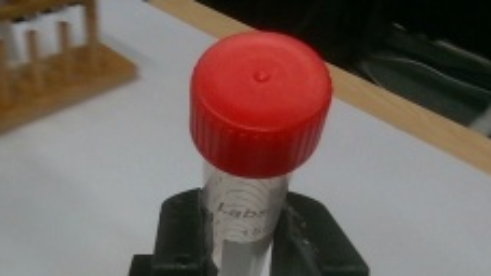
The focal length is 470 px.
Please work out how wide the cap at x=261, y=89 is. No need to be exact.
0.02 metres
